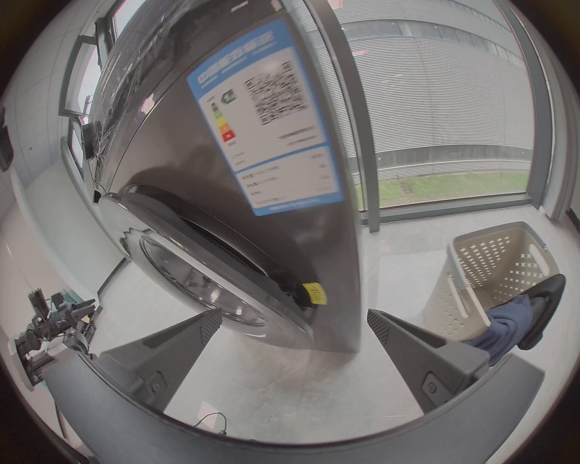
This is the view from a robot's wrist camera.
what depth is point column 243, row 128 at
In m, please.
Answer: 0.078
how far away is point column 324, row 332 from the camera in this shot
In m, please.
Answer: 0.291
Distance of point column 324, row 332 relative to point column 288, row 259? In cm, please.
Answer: 24.4
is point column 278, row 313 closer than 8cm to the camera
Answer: no
